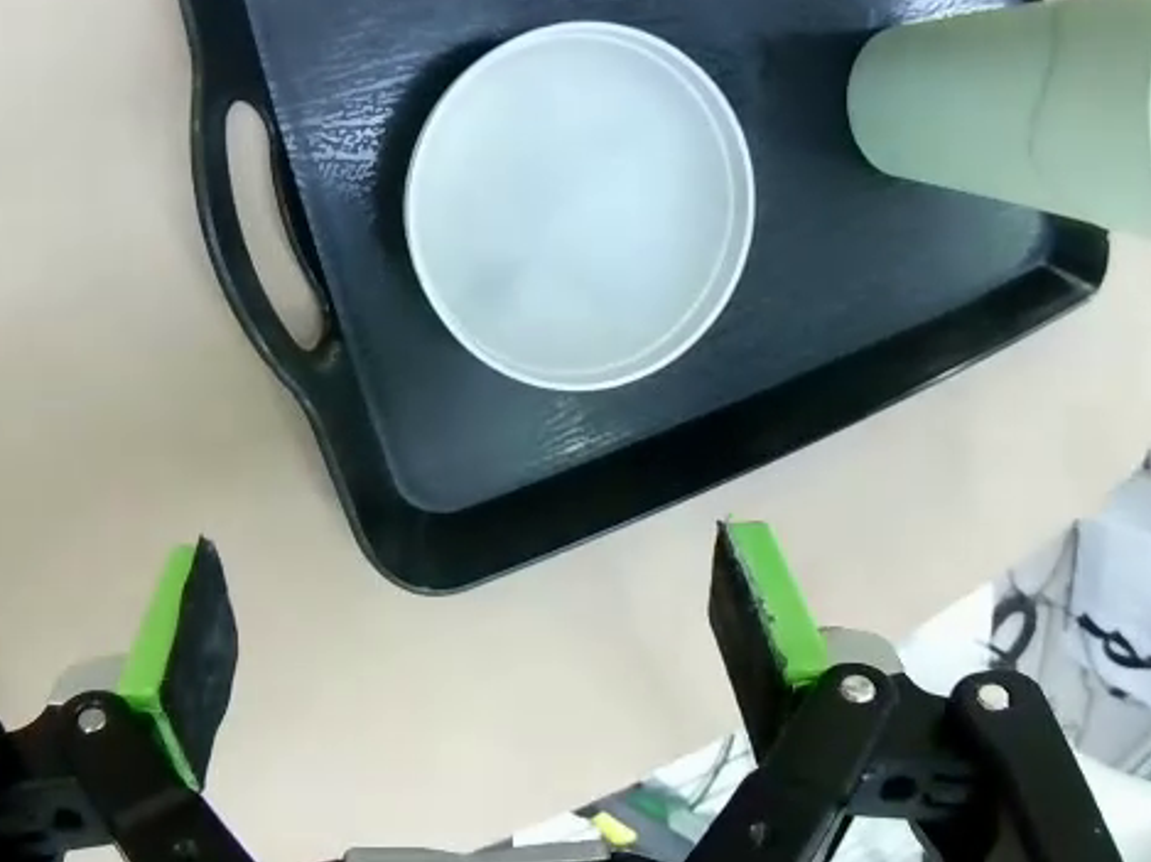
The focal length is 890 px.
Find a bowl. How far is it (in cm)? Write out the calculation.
Position in the image: (577, 241)
Edges: (579, 23), (579, 391)
Size in pixels = 391 - 23 = 368 px
True size ≈ 11.4 cm
Distance from the camera = focal length · true size / size in pixels = 890 · 11.4 / 368 = 27.6 cm
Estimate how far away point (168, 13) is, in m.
0.272
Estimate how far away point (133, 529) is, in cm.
30.0
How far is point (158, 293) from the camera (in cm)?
28.8
